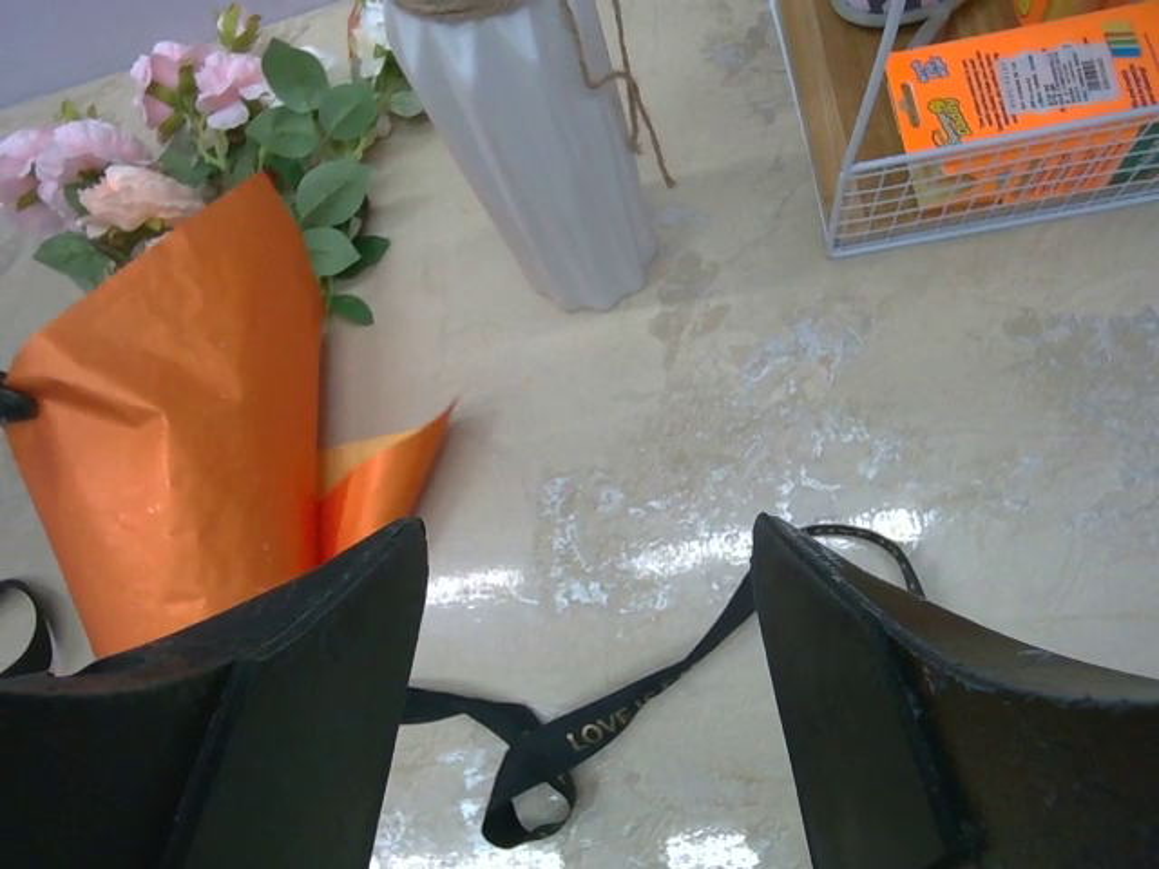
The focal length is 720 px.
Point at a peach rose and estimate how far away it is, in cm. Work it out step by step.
Pixel: (131, 198)
Edge pixels: (138, 168), (144, 223)
Apparent size = √((144 − 138)² + (223 − 168)²) = 55 px
Actual size ≈ 3.6 cm
Distance = focal length × actual size / apparent size = 720 × 3.6 / 55 = 47.1 cm
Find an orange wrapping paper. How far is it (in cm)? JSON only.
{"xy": [167, 457], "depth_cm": 34.4}
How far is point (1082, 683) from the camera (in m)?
0.060
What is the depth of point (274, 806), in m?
0.078
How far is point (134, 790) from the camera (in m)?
0.057
